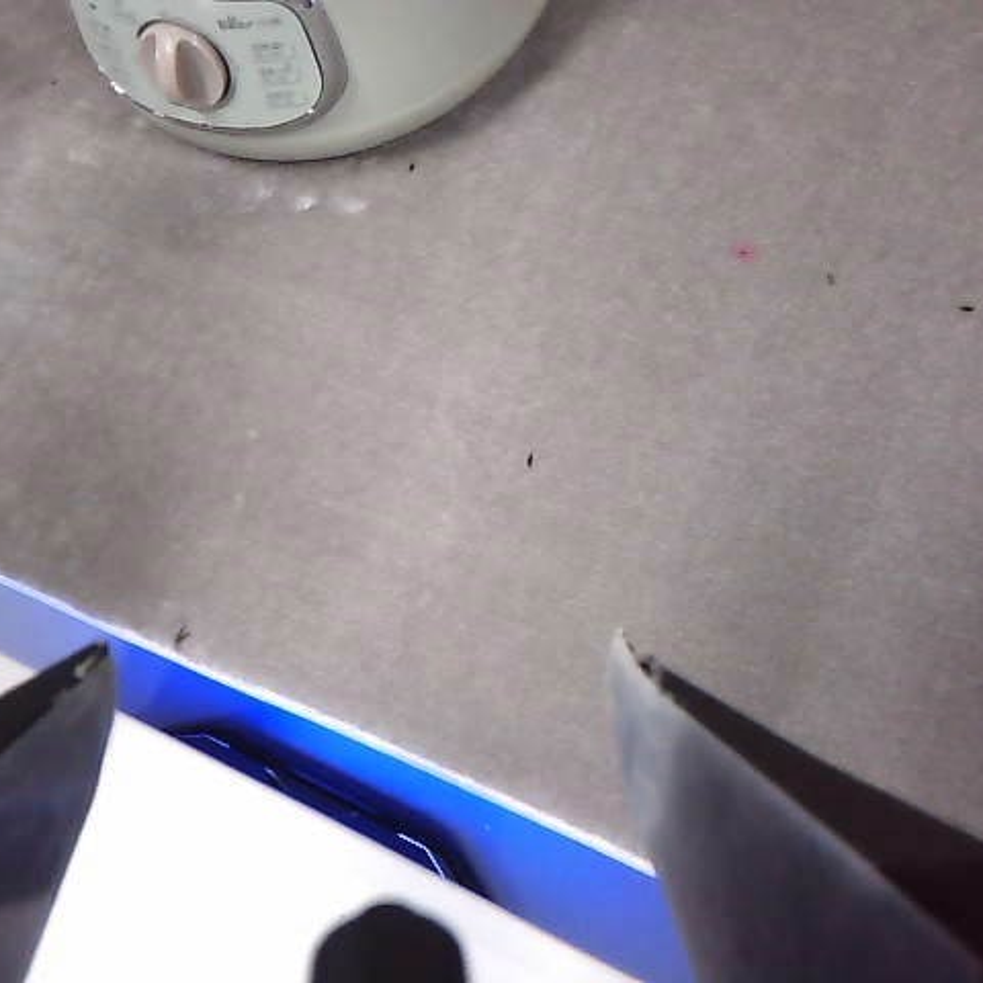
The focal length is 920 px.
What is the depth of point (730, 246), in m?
0.401
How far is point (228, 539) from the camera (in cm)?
39.1
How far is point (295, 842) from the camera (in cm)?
34.3
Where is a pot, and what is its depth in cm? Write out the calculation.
Position in the image: (402, 62)
Edge pixels: (105, 80), (488, 80)
Span in pixels = 488 - 105 = 383 px
Actual span ~ 17.4 cm
Distance = focal length * actual span / span in pixels = 920 * 17.4 / 383 = 41.8 cm
